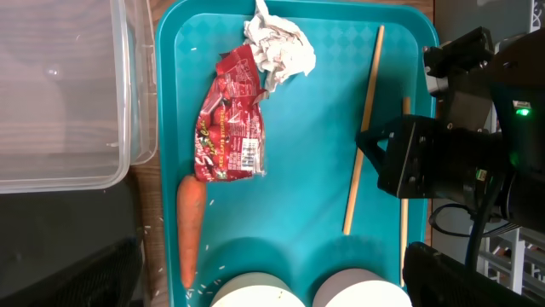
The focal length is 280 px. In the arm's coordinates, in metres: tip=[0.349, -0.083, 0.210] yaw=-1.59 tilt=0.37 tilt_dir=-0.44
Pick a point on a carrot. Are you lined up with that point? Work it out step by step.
Carrot: pixel (192, 188)
Spot straight below the gripper: (243, 164)
Offset right in the picture ≈ -0.052 m
Offset up in the picture ≈ -0.023 m
Picture right, in the arm's axes = (cos(yaw), sin(yaw)) = (cos(-1.59), sin(-1.59)) = (-0.019, -1.000)
Picture up, in the arm's axes = (-sin(yaw), cos(yaw)) = (1.000, -0.019)
Move = offset right × picture right + offset up × picture up = -0.052 × (-0.019, -1.000) + (-0.023) × (1.000, -0.019) = (-0.022, 0.052) m
Target = tip + move = (0.349, -0.083) + (-0.022, 0.052) = (0.327, -0.031) m
Length of the move = √((-0.022)² + 0.052²) = 0.056 m
Lined up (within 0.02 m)? 0.056 ≥ 0.02, so no
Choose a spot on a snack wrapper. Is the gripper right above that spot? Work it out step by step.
Snack wrapper: pixel (230, 131)
Spot straight below the gripper: (243, 164)
Offset right in the picture ≈ -0.014 m
Offset up in the picture ≈ 0.034 m
Picture right, in the arm's axes = (cos(yaw), sin(yaw)) = (cos(-1.59), sin(-1.59)) = (-0.019, -1.000)
Picture up, in the arm's axes = (-sin(yaw), cos(yaw)) = (1.000, -0.019)
Move = offset right × picture right + offset up × picture up = -0.014 × (-0.019, -1.000) + 0.034 × (1.000, -0.019) = (0.034, 0.013) m
Target = tip + move = (0.349, -0.083) + (0.034, 0.013) = (0.383, -0.070) m
Length of the move = √(0.034² + 0.013²) = 0.036 m
Lined up (within 0.02 m)? 0.036 ≥ 0.02, so no
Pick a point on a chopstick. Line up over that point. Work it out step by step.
Chopstick: pixel (368, 109)
Spot straight below the gripper: (243, 164)
Offset right in the picture ≈ 0.144 m
Offset up in the picture ≈ 0.059 m
Picture right, in the arm's axes = (cos(yaw), sin(yaw)) = (cos(-1.59), sin(-1.59)) = (-0.019, -1.000)
Picture up, in the arm's axes = (-sin(yaw), cos(yaw)) = (1.000, -0.019)
Move = offset right × picture right + offset up × picture up = 0.144 × (-0.019, -1.000) + 0.059 × (1.000, -0.019) = (0.056, -0.145) m
Target = tip + move = (0.349, -0.083) + (0.056, -0.145) = (0.405, -0.228) m
Length of the move = √(0.056² + (-0.145)²) = 0.155 m
Lined up to begin with (within 0.02 m)? 0.155 ≥ 0.02, so no
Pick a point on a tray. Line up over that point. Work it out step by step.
Tray: pixel (275, 214)
Spot straight below the gripper: (243, 164)
Offset right in the picture ≈ 0.037 m
Offset up in the picture ≈ -0.062 m
Picture right, in the arm's axes = (cos(yaw), sin(yaw)) = (cos(-1.59), sin(-1.59)) = (-0.019, -1.000)
Picture up, in the arm's axes = (-sin(yaw), cos(yaw)) = (1.000, -0.019)
Move = offset right × picture right + offset up × picture up = 0.037 × (-0.019, -1.000) + (-0.062) × (1.000, -0.019) = (-0.063, -0.036) m
Target = tip + move = (0.349, -0.083) + (-0.063, -0.036) = (0.286, -0.119) m
Length of the move = √((-0.063)² + (-0.036)²) = 0.073 m
Lined up to begin with (within 0.02 m)? 0.073 ≥ 0.02, so no
